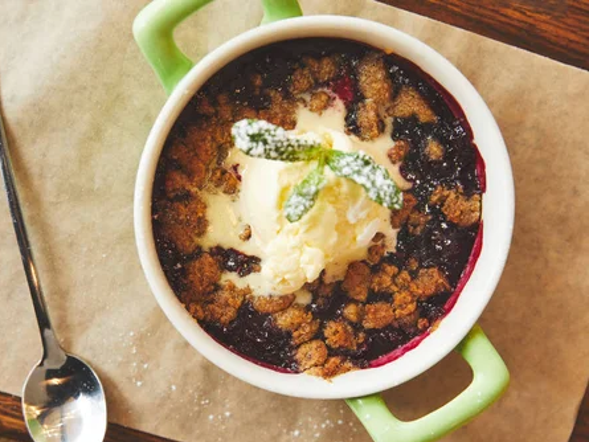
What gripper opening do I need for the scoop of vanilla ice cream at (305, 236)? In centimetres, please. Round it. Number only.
6

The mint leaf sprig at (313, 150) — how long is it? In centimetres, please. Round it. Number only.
6

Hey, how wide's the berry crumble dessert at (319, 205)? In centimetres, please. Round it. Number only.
11

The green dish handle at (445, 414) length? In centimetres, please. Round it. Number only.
5

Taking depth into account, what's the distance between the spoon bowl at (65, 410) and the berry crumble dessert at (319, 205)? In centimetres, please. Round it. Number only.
12

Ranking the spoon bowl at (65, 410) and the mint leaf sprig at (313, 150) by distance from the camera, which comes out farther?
spoon bowl

